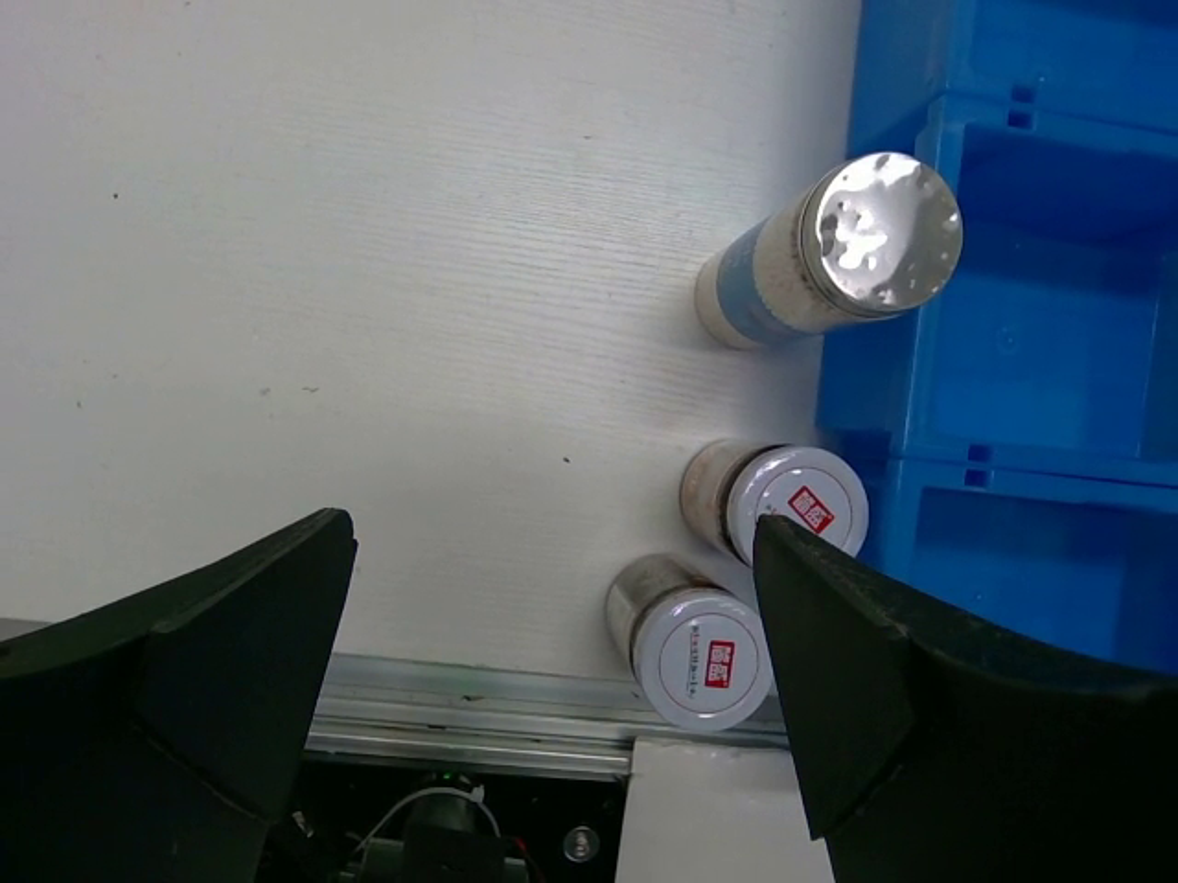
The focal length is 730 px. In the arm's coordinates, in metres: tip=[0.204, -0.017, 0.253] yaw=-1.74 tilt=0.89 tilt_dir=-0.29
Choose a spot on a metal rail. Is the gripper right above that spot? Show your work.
Metal rail: pixel (461, 709)
Where the gripper would land: (502, 476)
Offset right in the image: about -0.022 m
Offset up in the image: about -0.131 m
Image right, in the arm's axes = (cos(yaw), sin(yaw)) = (cos(-1.74), sin(-1.74)) = (-0.168, -0.986)
Image up, in the arm's axes = (-sin(yaw), cos(yaw)) = (0.986, -0.168)
Move = offset right * image right + offset up * image up = -0.022 * (-0.168, -0.986) + (-0.131) * (0.986, -0.168) = (-0.125, 0.044) m
Goal = tip + move = (0.204, -0.017) + (-0.125, 0.044) = (0.079, 0.027) m
Length of the move = sqrt((-0.125)^2 + 0.044^2) = 0.133 m
Lined up (within 0.02 m)? 0.133 >= 0.02, so no
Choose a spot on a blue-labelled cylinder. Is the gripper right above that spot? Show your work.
Blue-labelled cylinder: pixel (840, 247)
Where the gripper would land: (502, 476)
Offset right in the image: about 0.112 m
Offset up in the image: about 0.087 m
Image right, in the arm's axes = (cos(yaw), sin(yaw)) = (cos(-1.74), sin(-1.74)) = (-0.168, -0.986)
Image up, in the arm's axes = (-sin(yaw), cos(yaw)) = (0.986, -0.168)
Move = offset right * image right + offset up * image up = 0.112 * (-0.168, -0.986) + 0.087 * (0.986, -0.168) = (0.067, -0.125) m
Goal = tip + move = (0.204, -0.017) + (0.067, -0.125) = (0.271, -0.142) m
Length of the move = sqrt(0.067^2 + (-0.125)^2) = 0.142 m
Lined up (within 0.02 m)? 0.142 >= 0.02, so no
